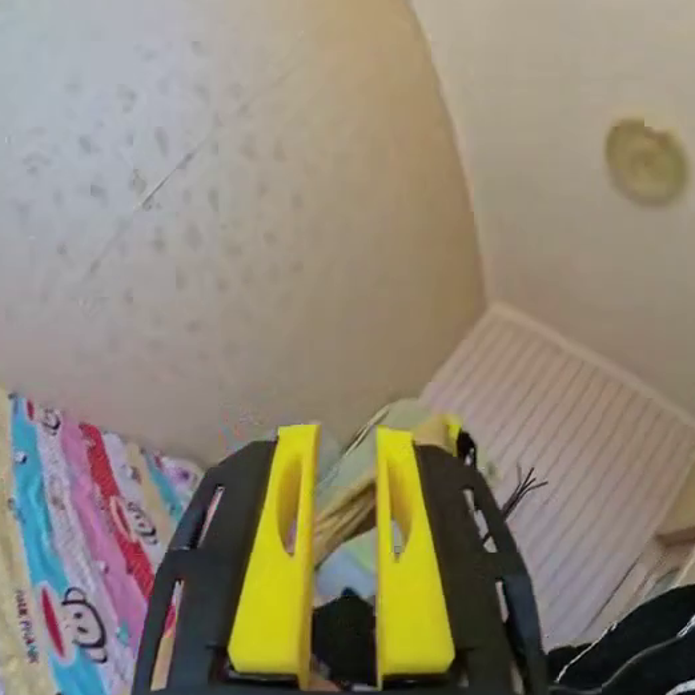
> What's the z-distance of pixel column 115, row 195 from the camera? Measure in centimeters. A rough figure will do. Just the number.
103
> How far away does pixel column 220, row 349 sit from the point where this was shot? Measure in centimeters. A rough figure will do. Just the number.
156
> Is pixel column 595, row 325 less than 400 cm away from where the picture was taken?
Yes.
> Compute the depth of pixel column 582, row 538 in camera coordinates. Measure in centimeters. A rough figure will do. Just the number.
204
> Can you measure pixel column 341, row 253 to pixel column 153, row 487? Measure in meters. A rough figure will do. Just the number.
1.30
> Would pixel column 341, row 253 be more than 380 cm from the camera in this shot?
No.
